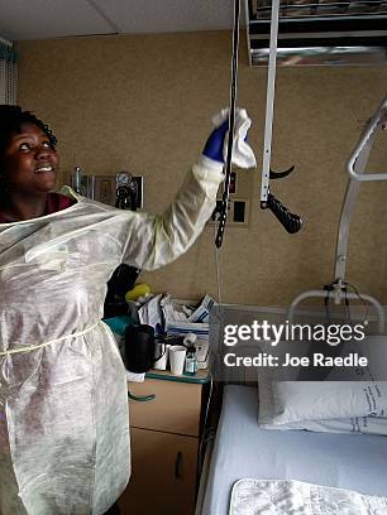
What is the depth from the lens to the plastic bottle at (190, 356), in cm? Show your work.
Opposite edges: (190, 333), (191, 375)
Physical span across the view ≈ 16.4 cm
Apparent span = √((191 - 190)² + (375 - 333)²) = 42 px
Focal length ≈ 470 px
Distance = focal length · physical span / apparent span = 470 · 16.4 / 42 = 183.5 cm
